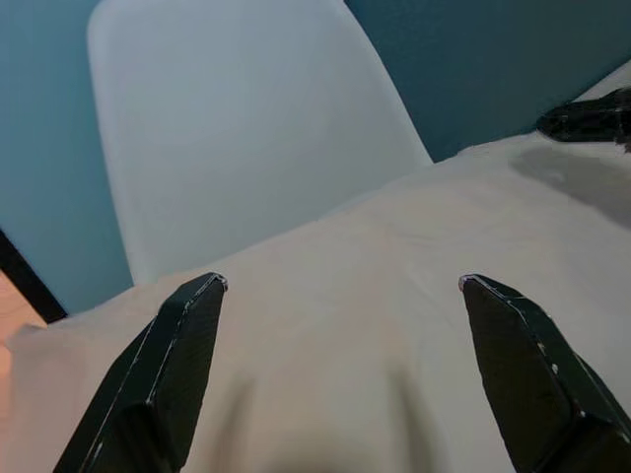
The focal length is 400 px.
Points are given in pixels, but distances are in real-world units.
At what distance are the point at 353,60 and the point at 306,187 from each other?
6.31 inches

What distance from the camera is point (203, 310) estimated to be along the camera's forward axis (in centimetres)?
9.4

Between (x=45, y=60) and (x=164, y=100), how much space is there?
11.1 centimetres

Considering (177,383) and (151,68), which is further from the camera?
(151,68)

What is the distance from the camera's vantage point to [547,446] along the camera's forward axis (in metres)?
0.07

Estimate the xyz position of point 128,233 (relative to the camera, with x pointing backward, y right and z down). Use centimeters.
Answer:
(-40.8, -19.2, -0.2)

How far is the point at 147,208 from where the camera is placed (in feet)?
1.35

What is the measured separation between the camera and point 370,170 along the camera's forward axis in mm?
499

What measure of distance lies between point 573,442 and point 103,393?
8.0 centimetres

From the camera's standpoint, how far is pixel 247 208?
45.1cm

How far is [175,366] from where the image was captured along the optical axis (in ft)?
0.25

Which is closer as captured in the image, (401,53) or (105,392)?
(105,392)

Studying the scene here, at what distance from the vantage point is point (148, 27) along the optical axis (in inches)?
15.54

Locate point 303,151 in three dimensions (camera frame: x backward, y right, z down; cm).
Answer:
(-46.9, -1.7, -9.7)

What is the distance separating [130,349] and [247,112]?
1.307 feet

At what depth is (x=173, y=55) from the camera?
40.5 centimetres

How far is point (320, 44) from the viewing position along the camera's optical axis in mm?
459

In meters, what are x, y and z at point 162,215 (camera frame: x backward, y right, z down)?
(-0.417, -0.161, -0.020)

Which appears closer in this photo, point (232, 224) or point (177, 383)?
point (177, 383)

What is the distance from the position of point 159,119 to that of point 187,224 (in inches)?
4.32

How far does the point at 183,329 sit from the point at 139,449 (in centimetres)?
2.2
